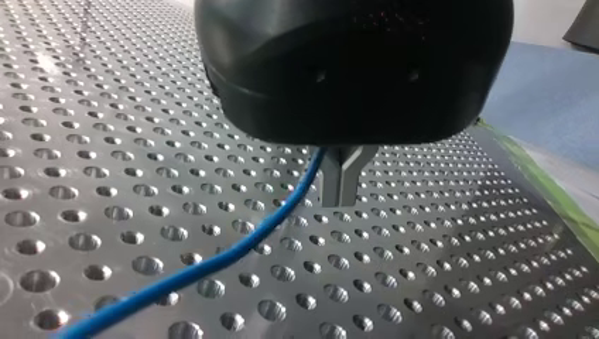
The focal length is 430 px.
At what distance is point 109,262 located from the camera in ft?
0.413

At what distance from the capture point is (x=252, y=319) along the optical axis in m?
0.125

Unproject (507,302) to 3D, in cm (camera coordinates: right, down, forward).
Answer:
(8.8, 5.2, 18.7)

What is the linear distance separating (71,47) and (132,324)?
253 millimetres

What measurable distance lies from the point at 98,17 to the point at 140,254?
352 mm

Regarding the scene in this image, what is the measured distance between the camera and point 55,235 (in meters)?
0.128

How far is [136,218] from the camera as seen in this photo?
0.489 ft

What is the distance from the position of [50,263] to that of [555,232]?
0.305m

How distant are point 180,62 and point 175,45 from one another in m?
0.058

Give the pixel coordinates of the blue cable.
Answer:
(212, 259)

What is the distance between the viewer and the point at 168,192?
17.1 centimetres

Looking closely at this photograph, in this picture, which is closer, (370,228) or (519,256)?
(370,228)

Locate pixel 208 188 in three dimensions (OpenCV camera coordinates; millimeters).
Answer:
(-42, 2, 189)

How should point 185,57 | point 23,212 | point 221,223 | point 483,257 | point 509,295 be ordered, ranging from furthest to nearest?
point 185,57, point 483,257, point 509,295, point 221,223, point 23,212

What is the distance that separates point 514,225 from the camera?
0.285 meters

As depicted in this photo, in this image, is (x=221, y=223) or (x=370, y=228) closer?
(x=221, y=223)

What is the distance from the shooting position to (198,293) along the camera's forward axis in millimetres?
128

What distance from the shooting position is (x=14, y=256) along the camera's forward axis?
0.379 ft
